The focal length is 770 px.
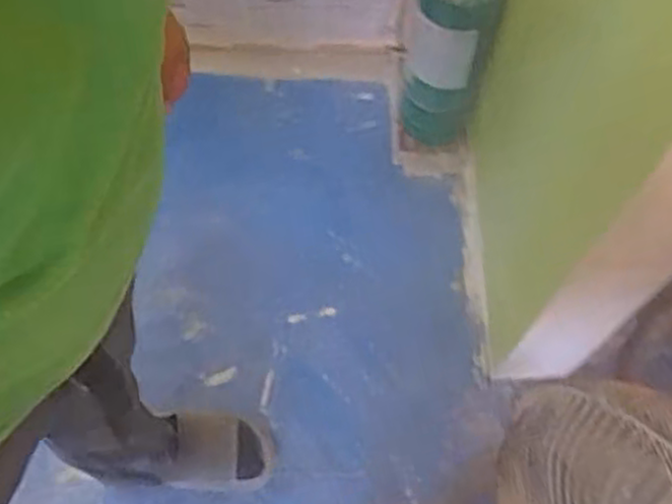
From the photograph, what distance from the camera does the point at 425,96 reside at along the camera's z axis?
1.429 m

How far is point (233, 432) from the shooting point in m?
1.257

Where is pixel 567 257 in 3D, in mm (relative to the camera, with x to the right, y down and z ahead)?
(321, 8, 1063)

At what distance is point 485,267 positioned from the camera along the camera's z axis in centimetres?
138.4

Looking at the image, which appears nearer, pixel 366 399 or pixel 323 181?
pixel 366 399

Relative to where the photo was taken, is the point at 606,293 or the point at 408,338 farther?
the point at 408,338

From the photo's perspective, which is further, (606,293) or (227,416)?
(227,416)

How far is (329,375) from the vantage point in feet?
4.386

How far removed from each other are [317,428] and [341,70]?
722 mm

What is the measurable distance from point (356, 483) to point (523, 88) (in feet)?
2.253

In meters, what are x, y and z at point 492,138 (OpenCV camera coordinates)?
(0.270, -0.195, 1.313)

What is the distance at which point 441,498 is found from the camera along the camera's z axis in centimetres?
125.3

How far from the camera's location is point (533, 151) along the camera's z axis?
3.887 ft

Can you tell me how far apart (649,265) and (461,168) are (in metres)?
0.691

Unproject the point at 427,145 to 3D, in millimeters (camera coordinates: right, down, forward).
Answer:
(186, -214, 1548)

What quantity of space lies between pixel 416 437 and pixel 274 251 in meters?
0.421

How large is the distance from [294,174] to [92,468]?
0.660m

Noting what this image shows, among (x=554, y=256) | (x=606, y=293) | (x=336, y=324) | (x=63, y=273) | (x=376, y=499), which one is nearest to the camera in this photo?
(x=63, y=273)

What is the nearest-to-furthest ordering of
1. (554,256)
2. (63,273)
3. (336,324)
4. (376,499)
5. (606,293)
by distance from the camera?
(63,273), (606,293), (554,256), (376,499), (336,324)

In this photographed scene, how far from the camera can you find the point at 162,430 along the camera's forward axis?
1.222 meters

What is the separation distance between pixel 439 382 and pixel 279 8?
75.7cm

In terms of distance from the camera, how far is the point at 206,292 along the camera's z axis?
1385 mm

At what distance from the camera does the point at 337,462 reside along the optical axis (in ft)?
4.212
